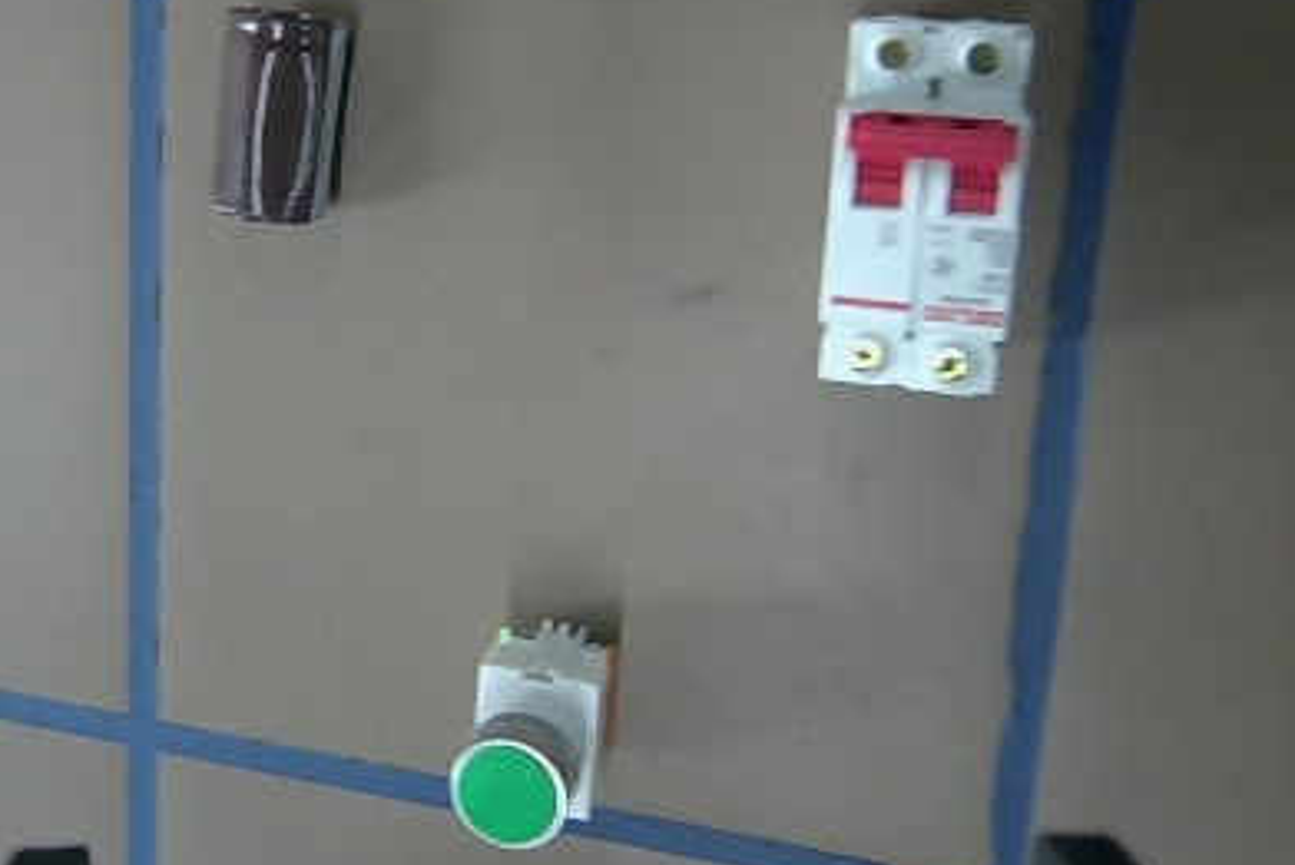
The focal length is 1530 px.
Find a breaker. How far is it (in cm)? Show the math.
Position in the image: (932, 137)
Edges: (906, 387), (943, 24)
Span in pixels = sqrt((943 - 906)^2 + (387 - 24)^2) = 365 px
Actual span: about 7.5 cm
Depth = focal length * actual span / span in pixels = 1530 * 7.5 / 365 = 31.4 cm
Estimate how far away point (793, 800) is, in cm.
39.7
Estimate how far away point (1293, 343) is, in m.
0.345
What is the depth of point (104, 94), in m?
0.420
